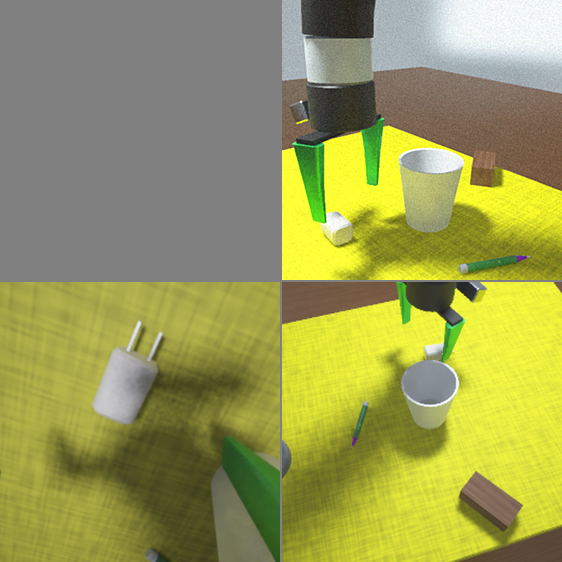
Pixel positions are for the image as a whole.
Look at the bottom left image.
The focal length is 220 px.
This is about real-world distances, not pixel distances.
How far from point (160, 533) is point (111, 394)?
148 mm

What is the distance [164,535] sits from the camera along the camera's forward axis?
0.206m

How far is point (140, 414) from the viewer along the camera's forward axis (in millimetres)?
159

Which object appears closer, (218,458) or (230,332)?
(230,332)

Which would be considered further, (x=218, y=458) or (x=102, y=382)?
(x=218, y=458)

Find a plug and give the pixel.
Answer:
[125,383]

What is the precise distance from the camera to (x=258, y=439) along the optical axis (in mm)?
160

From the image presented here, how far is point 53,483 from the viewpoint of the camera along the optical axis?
190 mm

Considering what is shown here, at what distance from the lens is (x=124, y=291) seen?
0.423 ft

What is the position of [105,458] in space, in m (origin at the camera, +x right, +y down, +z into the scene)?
(-0.027, 0.028, 0.176)

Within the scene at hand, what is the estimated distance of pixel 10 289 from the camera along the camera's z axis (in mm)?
134

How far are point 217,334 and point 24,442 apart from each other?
0.520ft

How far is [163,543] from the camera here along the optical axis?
0.210 m

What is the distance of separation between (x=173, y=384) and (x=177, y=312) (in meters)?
0.044

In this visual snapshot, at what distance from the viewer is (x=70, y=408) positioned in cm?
16.1

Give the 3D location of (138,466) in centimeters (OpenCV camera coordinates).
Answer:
(-0.1, 3.5, 17.7)

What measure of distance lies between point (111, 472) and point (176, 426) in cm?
6.6
